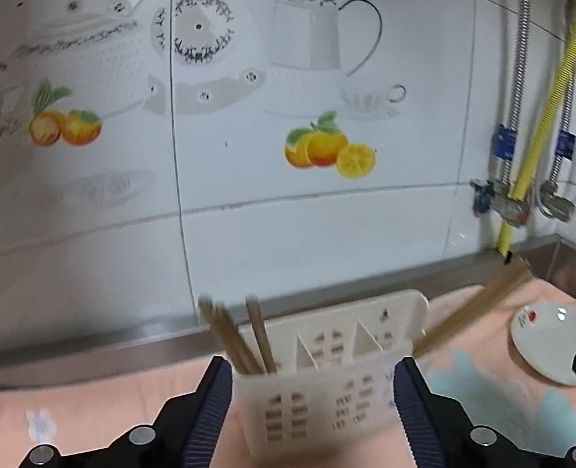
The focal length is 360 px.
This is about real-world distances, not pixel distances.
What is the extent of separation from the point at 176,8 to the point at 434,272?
41.4 cm

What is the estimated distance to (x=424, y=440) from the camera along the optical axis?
78 mm

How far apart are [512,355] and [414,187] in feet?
0.95

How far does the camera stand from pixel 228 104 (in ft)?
0.96

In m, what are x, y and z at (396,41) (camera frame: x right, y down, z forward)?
(0.104, -0.198, 0.317)

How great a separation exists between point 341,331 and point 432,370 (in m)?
0.19

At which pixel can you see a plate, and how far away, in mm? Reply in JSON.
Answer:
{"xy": [546, 343], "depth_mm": 434}

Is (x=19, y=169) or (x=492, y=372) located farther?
(x=492, y=372)

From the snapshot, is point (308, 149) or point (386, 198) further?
point (386, 198)

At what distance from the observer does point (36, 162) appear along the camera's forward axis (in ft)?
0.81

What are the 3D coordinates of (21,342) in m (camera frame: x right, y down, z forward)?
(-0.284, 0.103, 0.291)

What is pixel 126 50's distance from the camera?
24.3cm

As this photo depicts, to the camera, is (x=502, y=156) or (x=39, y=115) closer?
(x=39, y=115)

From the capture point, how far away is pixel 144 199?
0.30 meters

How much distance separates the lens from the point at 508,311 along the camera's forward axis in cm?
48.2

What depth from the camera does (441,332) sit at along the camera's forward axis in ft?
1.01

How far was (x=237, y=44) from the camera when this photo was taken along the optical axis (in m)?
0.27

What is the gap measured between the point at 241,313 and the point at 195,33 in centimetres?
26.8
